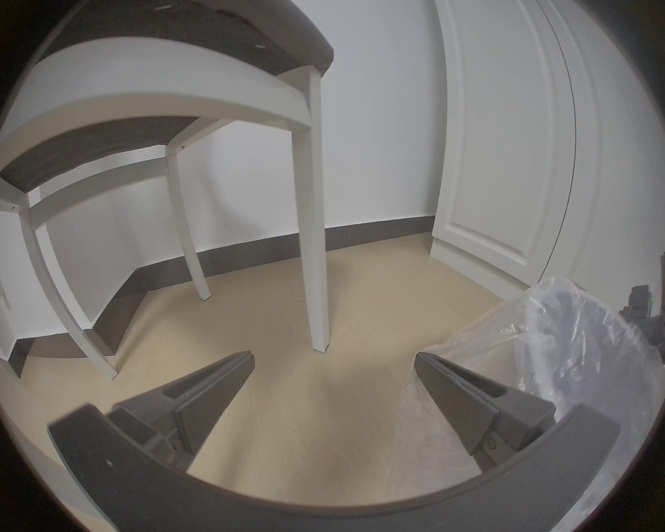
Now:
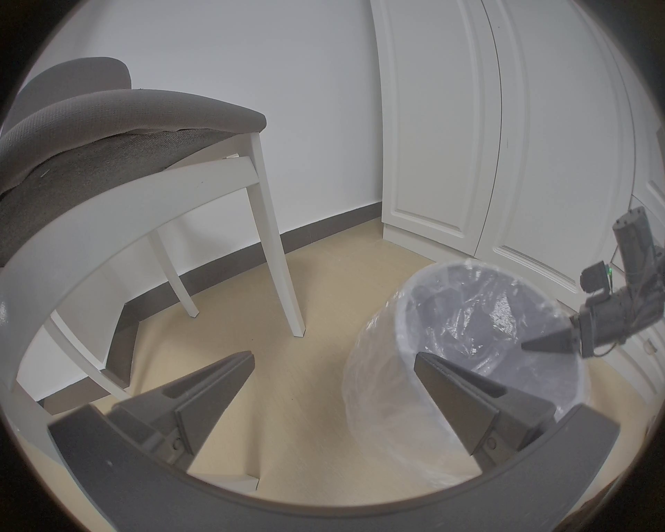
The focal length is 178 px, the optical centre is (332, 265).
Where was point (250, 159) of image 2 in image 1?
[304, 96]
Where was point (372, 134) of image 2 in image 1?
[430, 141]
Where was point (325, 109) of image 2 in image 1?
[384, 105]
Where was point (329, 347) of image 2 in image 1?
[354, 373]
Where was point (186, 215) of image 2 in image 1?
[219, 189]
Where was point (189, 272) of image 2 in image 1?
[211, 251]
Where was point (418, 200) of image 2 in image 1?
[479, 215]
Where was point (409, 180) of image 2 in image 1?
[471, 191]
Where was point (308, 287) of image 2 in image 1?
[339, 293]
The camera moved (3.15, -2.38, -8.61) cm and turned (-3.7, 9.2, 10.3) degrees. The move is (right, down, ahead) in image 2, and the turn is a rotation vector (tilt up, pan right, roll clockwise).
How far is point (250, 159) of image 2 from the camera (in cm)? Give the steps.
Same point in image 1: (304, 96)
Lens distortion: too large to triangulate
Depth ≈ 19.7 cm
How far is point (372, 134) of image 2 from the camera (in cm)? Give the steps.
Same point in image 1: (430, 141)
Lens distortion: too large to triangulate
Depth ≈ 75.0 cm
